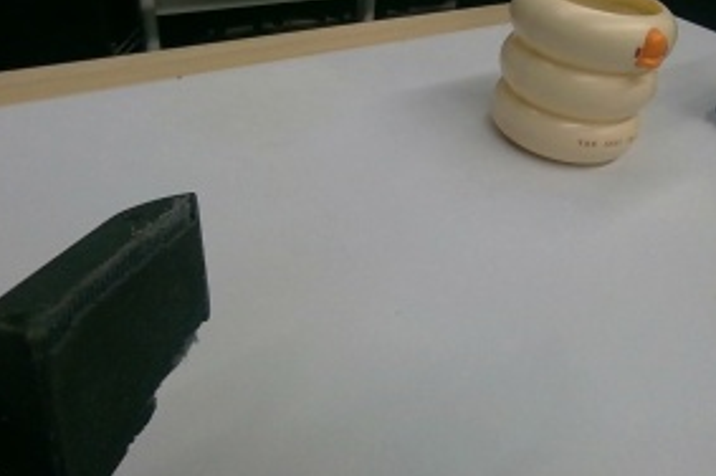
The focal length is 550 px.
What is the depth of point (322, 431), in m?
0.183
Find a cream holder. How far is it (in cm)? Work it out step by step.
Position in the image: (590, 41)
Opposite edges: (504, 44), (653, 94)
Span in pixels = √((653 - 504)² + (94 - 44)²) = 157 px
Physical span ≈ 9.5 cm
Depth = focal length · physical span / span in pixels = 550 · 9.5 / 157 = 33.3 cm
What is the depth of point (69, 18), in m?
1.244
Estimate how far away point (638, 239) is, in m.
0.300
